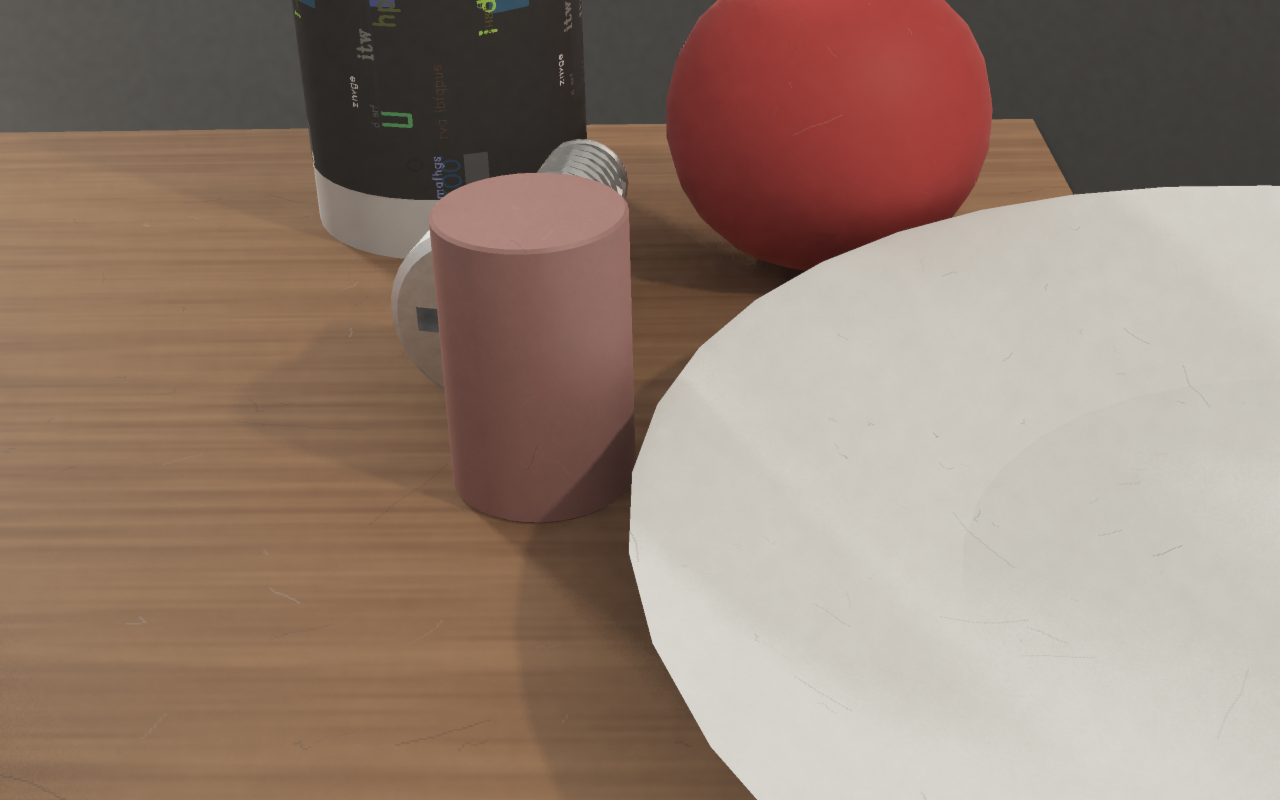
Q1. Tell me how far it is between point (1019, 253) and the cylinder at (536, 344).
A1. 11.7 centimetres

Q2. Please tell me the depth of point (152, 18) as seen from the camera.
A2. 55.3 centimetres

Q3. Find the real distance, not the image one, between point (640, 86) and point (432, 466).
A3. 21.5 centimetres

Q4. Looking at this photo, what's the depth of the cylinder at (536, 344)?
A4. 26.4 centimetres

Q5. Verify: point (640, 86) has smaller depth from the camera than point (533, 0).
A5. nope

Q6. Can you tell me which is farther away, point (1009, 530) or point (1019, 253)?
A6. point (1019, 253)

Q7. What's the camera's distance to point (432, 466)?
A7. 29.8 centimetres

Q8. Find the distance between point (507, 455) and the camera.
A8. 27.5 centimetres

